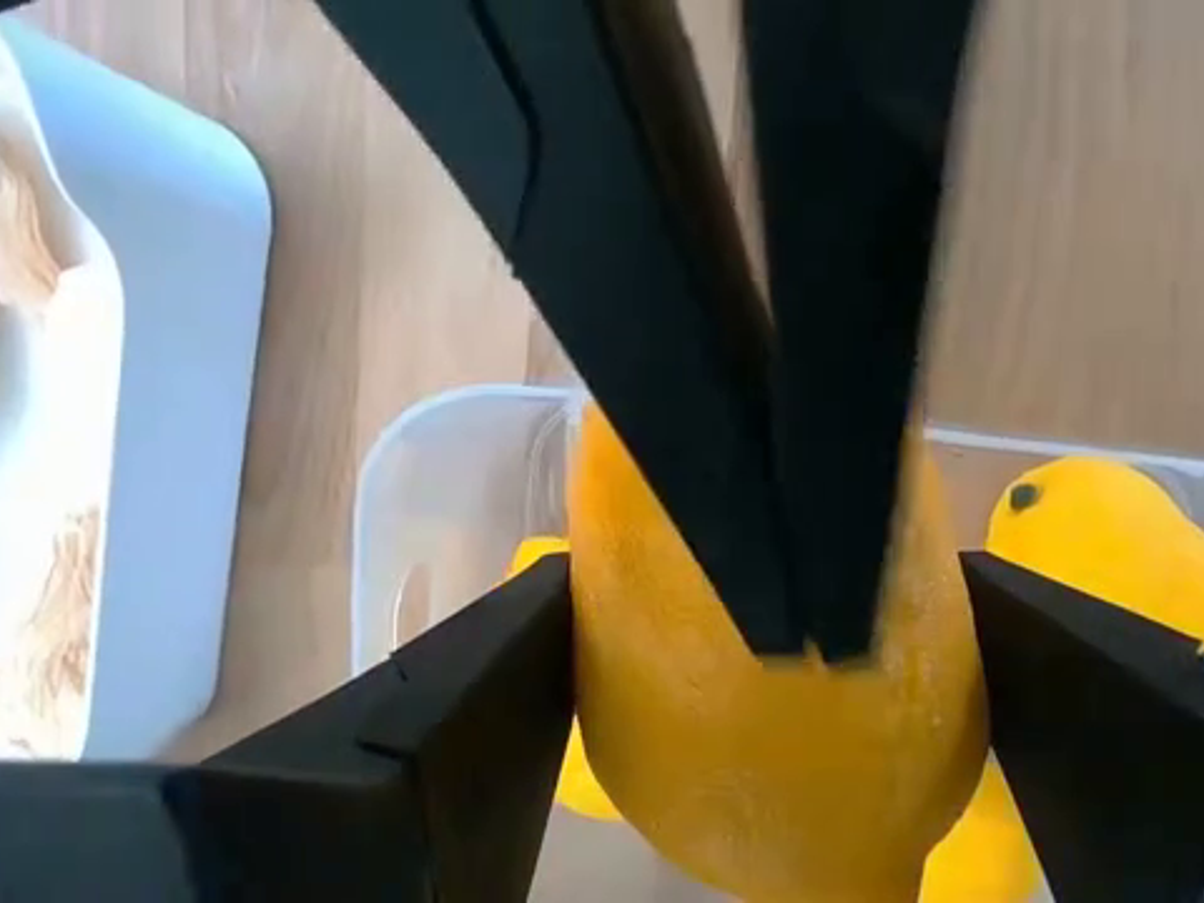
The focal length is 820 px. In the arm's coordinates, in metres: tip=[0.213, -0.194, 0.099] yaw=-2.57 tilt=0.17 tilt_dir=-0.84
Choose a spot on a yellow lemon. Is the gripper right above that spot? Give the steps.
Yellow lemon: pixel (756, 751)
Where the gripper would land: (763, 601)
Offset right in the picture ≈ -0.002 m
Offset up in the picture ≈ -0.006 m
Picture right, in the arm's axes = (cos(yaw), sin(yaw)) = (cos(-2.57), sin(-2.57)) = (-0.841, -0.541)
Picture up, in the arm's axes = (-sin(yaw), cos(yaw)) = (0.541, -0.841)
Move = offset right * picture right + offset up * picture up = -0.002 * (-0.841, -0.541) + (-0.006) * (0.541, -0.841) = (-0.002, 0.006) m
Goal = tip + move = (0.213, -0.194) + (-0.002, 0.006) = (0.211, -0.188) m
Length of the move = sqrt((-0.002)^2 + 0.006^2) = 0.006 m
Lined up (within 0.02 m)? 0.006 < 0.02, so yes
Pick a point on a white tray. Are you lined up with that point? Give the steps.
White tray: pixel (156, 327)
Where the gripper would land: (763, 601)
Offset right in the picture ≈ -0.126 m
Offset up in the picture ≈ 0.036 m
Picture right, in the arm's axes = (cos(yaw), sin(yaw)) = (cos(-2.57), sin(-2.57)) = (-0.841, -0.541)
Picture up, in the arm's axes = (-sin(yaw), cos(yaw)) = (0.541, -0.841)
Move = offset right * picture right + offset up * picture up = -0.126 * (-0.841, -0.541) + 0.036 * (0.541, -0.841) = (0.125, 0.038) m
Goal = tip + move = (0.213, -0.194) + (0.125, 0.038) = (0.338, -0.156) m
Length of the move = sqrt(0.125^2 + 0.038^2) = 0.131 m
Lined up (within 0.02 m)? 0.131 >= 0.02, so no
